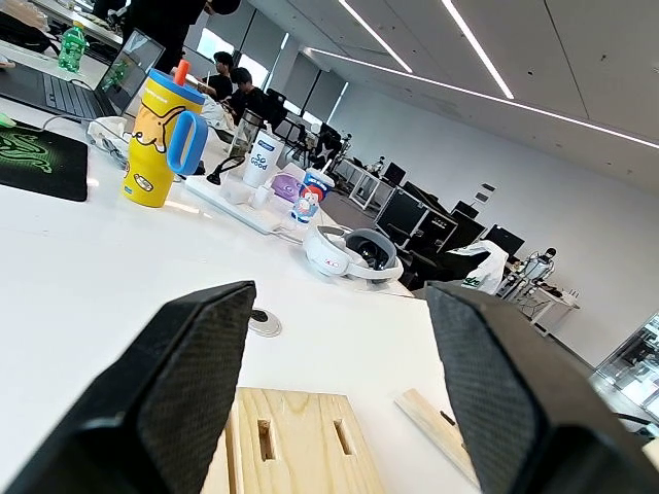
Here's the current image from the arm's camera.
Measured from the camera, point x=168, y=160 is 508 mm away.
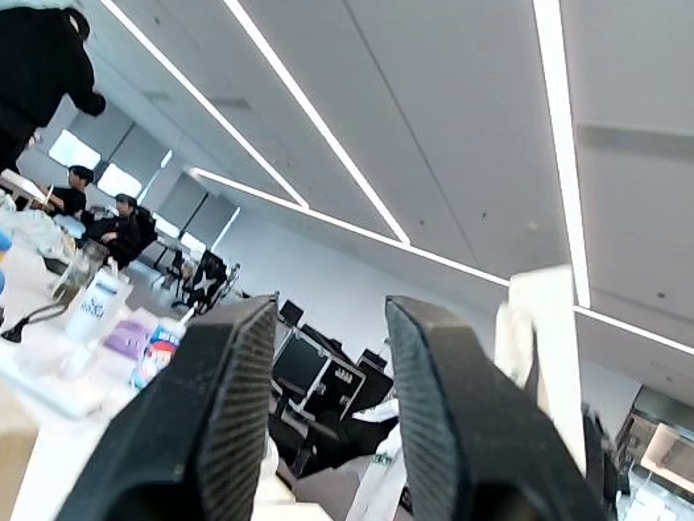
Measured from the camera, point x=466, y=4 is 2054 mm away.
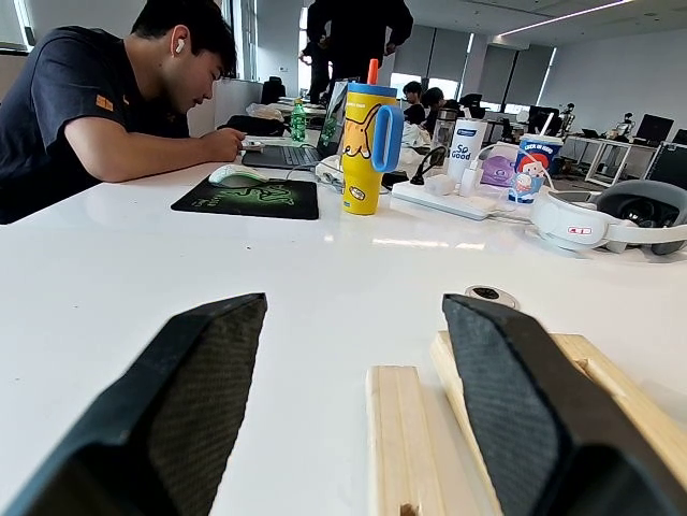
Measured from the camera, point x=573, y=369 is 60 mm away.
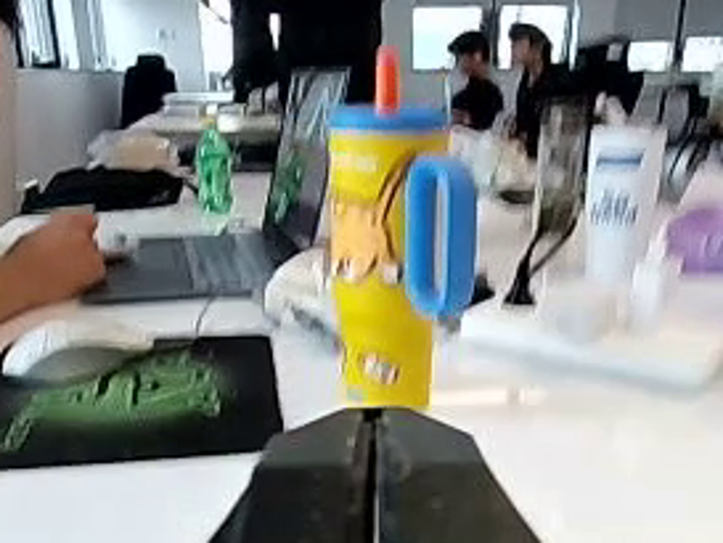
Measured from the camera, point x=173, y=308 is 859 mm away.
